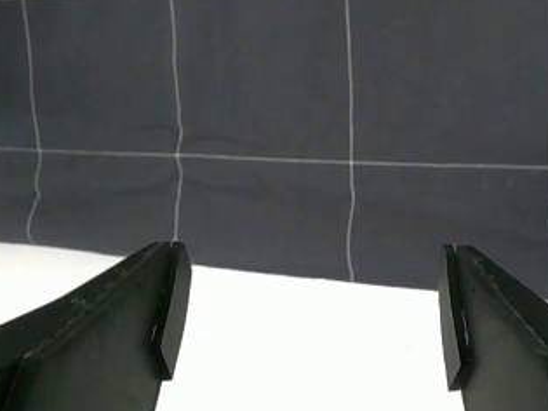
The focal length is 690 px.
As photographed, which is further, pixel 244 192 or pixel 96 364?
pixel 244 192

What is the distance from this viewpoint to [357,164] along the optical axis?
337mm

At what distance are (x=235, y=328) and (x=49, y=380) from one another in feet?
0.999

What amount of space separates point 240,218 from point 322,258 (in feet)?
0.162

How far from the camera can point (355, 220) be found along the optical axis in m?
0.341

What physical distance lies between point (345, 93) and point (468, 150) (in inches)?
2.62

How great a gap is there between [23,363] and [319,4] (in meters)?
0.274

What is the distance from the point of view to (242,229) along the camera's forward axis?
366 mm

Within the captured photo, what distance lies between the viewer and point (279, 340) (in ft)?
1.249

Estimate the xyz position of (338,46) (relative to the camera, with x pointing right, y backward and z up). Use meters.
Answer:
(0.031, -0.329, 0.078)

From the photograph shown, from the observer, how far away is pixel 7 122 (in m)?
0.424

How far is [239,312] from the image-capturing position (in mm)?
387

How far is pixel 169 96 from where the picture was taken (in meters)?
0.373

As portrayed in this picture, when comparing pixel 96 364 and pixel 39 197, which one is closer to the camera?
pixel 96 364

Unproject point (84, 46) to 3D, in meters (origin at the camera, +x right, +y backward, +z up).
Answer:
(-0.106, -0.389, 0.090)

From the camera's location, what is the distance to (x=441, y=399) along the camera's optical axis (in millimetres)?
349

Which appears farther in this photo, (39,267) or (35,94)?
(39,267)

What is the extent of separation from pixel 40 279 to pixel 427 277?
0.810 feet

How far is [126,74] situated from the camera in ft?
1.252

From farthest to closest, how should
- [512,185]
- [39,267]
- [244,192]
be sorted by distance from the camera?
[39,267] → [244,192] → [512,185]

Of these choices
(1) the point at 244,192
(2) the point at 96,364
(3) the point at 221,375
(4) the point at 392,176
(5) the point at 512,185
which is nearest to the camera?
(2) the point at 96,364

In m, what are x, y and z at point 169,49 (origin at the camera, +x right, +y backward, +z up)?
(-0.055, -0.367, 0.083)

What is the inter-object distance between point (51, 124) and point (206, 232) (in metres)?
0.117
